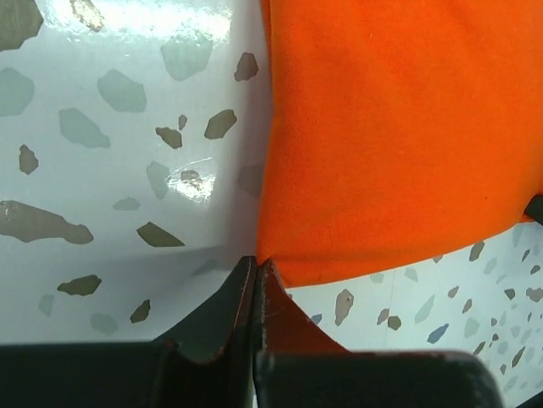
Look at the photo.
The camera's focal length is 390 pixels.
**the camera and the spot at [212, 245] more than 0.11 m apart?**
yes

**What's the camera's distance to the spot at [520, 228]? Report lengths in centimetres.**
26.6 cm from the camera.

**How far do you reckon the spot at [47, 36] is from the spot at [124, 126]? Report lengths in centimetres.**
3.3 cm or so.

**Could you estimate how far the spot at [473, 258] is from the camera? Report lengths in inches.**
Roughly 9.8 in from the viewpoint.

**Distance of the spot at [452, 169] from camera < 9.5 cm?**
no

